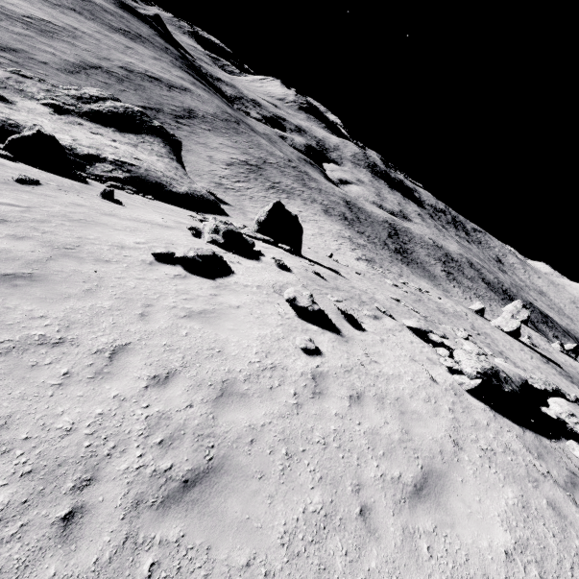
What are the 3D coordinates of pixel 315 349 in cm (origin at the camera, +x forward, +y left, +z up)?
(806, -67, -157)

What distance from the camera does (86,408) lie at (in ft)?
15.9

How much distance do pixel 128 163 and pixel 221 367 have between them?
76.5 ft

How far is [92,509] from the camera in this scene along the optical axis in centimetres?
383

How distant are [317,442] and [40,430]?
4.40 metres

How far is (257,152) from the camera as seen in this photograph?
72.5 metres

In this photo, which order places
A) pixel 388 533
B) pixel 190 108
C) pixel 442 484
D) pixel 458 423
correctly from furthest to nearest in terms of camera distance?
pixel 190 108, pixel 458 423, pixel 442 484, pixel 388 533

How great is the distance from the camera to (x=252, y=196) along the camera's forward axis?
47.2m

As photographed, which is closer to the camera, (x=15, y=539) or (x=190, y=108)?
(x=15, y=539)

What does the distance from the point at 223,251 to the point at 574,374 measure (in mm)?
48984

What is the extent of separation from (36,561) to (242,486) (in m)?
2.45

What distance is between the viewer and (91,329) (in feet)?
20.3

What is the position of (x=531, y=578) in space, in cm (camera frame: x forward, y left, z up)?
(509, -388, -463)

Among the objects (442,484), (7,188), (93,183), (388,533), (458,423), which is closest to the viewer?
(388,533)

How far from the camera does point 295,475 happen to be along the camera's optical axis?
16.9 feet

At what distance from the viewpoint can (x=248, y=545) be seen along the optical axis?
4156 millimetres

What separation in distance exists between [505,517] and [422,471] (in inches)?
61.0

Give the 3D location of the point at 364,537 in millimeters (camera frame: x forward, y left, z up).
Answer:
(4812, -1145, -3797)

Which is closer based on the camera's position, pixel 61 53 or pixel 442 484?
pixel 442 484

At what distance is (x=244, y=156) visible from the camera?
64508 mm

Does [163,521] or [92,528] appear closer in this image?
[92,528]

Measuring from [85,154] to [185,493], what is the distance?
24.5m

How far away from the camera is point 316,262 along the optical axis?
1986 cm
